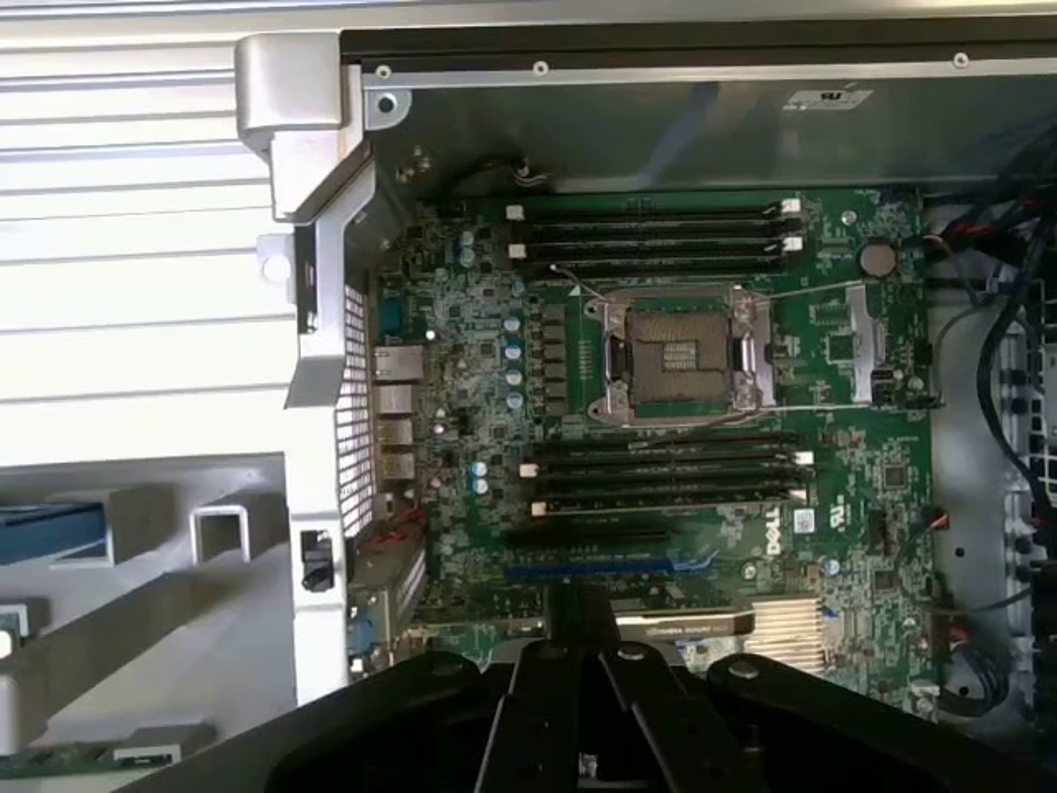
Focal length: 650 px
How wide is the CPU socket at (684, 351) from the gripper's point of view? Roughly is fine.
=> 9 cm
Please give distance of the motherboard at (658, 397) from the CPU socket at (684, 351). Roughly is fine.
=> 3 cm
